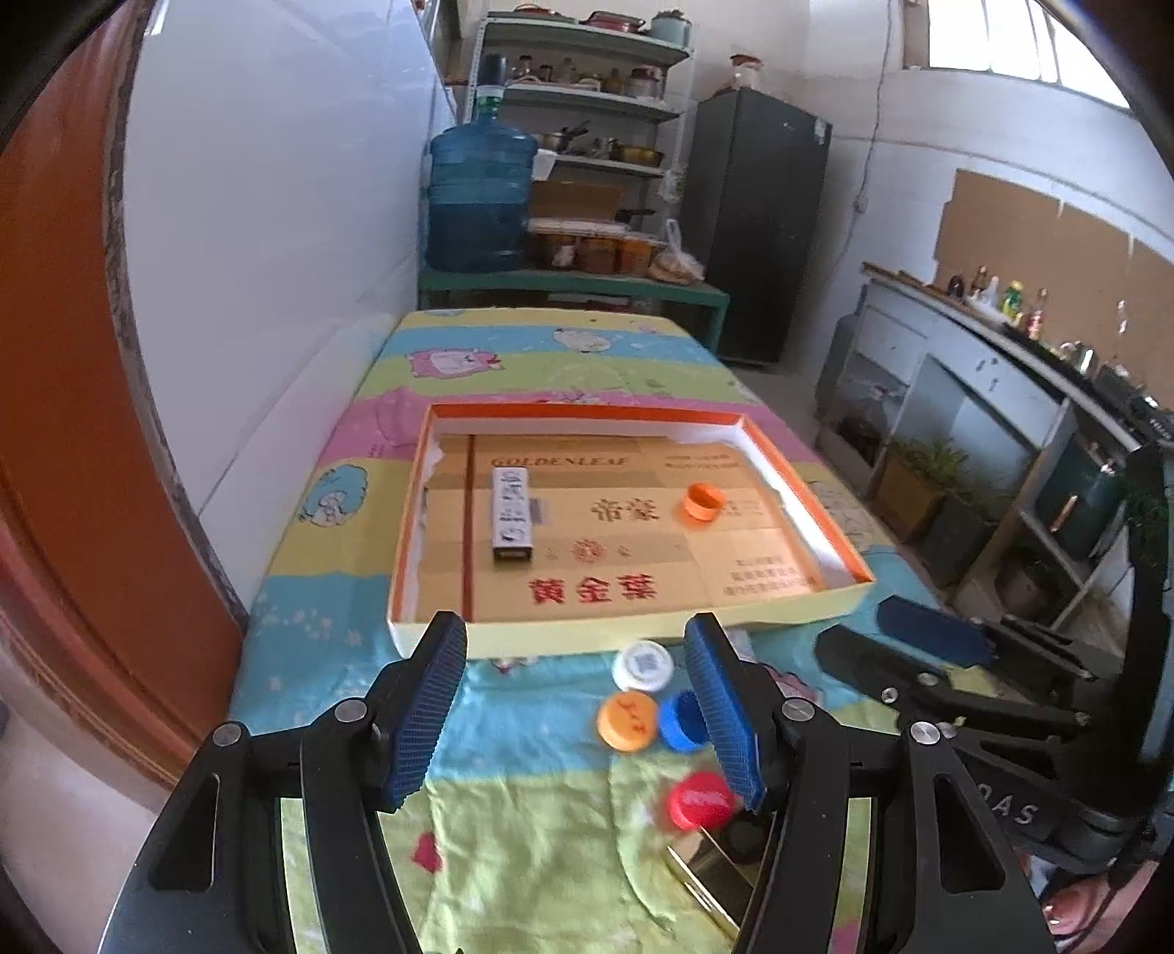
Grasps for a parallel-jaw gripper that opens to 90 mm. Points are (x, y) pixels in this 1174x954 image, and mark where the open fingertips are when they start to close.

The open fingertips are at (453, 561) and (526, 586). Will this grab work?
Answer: No

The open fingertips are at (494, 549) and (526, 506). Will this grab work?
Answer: No

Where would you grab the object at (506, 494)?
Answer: [[478, 520], [542, 519]]

